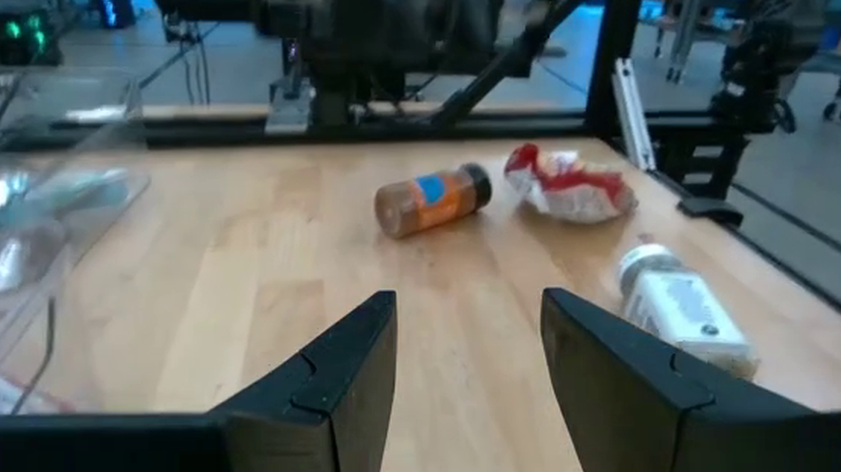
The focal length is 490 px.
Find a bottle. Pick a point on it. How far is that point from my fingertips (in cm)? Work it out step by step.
Where the fingertips would meet: at (465, 305), depth: about 11.0 cm
Bottle: at (424, 201), depth: about 41.3 cm
Forward = object depth - fingertip depth = 41.3 - 11.0 = 30.3 cm
Right of the fingertips: about -0.6 cm
Down from the fingertips: about -3.4 cm
Total distance = sqrt(forward^2 + right^2 + down^2) = sqrt(30.3^2 + (-0.6)^2 + (-3.4)^2) = 30.5 cm
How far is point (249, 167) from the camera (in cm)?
54.6
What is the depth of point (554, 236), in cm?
43.9
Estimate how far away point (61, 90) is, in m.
0.574
